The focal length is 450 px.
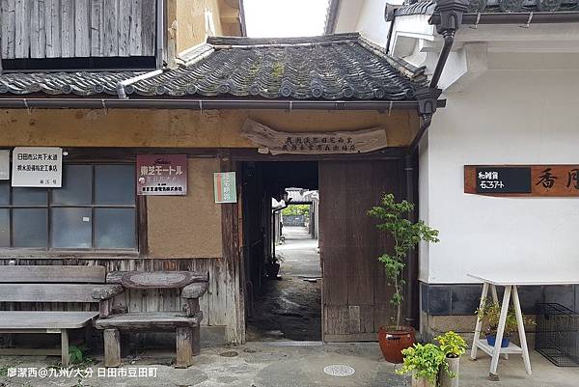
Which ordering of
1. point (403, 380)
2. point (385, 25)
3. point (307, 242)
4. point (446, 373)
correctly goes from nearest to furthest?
1. point (446, 373)
2. point (403, 380)
3. point (385, 25)
4. point (307, 242)

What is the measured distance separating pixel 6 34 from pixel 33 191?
266 centimetres

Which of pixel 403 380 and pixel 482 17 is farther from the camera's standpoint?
pixel 403 380

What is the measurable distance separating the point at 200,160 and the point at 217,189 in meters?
0.49

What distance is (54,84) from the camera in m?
5.63

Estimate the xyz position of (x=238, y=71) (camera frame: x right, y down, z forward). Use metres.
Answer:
(-0.78, -1.88, 6.92)

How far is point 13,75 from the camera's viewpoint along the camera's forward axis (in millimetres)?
6625

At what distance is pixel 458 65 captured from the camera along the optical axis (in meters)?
5.21

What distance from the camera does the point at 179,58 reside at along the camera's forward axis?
7398 millimetres

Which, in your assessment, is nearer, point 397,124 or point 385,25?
point 397,124

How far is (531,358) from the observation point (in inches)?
224

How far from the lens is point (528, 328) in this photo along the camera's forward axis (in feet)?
19.5

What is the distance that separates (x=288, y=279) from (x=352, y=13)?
7507 mm

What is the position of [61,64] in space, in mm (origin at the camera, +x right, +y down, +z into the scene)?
(-3610, -2045, 7078)

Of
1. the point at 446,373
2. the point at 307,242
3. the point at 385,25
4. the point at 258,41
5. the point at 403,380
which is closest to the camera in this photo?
the point at 446,373

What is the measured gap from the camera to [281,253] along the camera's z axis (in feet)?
68.2

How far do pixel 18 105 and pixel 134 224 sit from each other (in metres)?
2.12

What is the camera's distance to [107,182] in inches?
254

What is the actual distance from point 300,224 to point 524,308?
132 feet

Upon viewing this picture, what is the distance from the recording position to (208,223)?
6.40 meters

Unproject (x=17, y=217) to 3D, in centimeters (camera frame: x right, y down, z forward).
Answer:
(-390, 35, 643)

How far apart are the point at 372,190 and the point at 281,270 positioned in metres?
8.90
